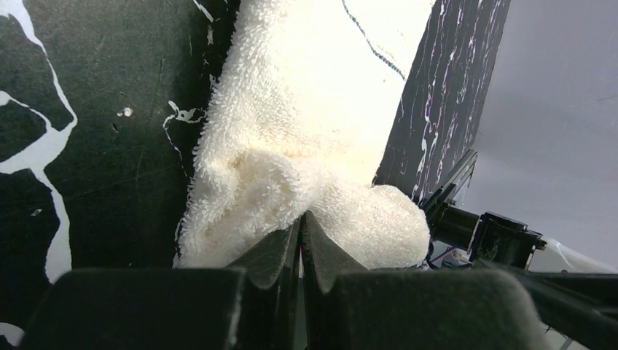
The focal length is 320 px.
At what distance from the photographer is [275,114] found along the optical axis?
116 millimetres

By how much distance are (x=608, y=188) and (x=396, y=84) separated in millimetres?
670

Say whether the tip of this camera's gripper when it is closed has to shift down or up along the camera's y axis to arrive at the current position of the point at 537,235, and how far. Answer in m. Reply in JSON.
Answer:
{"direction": "down", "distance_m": 0.060}

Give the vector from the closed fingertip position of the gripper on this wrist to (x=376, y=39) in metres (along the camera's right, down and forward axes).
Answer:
(0.040, -0.091, 0.014)

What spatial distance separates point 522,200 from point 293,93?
772mm

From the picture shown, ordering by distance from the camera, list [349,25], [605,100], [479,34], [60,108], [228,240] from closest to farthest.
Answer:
[60,108] < [228,240] < [349,25] < [479,34] < [605,100]

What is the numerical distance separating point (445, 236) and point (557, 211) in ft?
1.158

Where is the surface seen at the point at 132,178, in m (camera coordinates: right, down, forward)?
(-0.054, 0.000, 0.099)

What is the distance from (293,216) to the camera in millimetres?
116

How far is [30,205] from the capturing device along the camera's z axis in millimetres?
80

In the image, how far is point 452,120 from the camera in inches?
17.76

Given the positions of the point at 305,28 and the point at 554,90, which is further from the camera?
the point at 554,90

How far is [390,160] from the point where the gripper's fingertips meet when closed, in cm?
16.1

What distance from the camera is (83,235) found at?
9.2cm

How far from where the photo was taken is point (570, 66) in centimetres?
57.1

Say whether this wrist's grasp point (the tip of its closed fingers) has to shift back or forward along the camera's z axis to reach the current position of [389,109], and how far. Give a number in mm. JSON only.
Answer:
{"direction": "forward", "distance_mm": 52}

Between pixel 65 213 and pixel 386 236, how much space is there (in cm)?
14.1

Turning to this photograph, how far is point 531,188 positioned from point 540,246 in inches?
12.89

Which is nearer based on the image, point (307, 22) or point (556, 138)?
point (307, 22)

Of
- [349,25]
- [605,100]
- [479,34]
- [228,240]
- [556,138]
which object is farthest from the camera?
[556,138]

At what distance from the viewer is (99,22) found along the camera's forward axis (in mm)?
81

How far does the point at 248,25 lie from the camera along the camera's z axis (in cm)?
10.2

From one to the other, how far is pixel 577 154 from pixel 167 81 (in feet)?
2.543

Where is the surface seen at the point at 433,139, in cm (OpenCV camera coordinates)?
(16.4, -4.8, 39.4)

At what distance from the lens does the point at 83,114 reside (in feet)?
0.275

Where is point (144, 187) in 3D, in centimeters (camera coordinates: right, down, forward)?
(-5.2, 0.3, 10.3)

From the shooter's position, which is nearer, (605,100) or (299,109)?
(299,109)
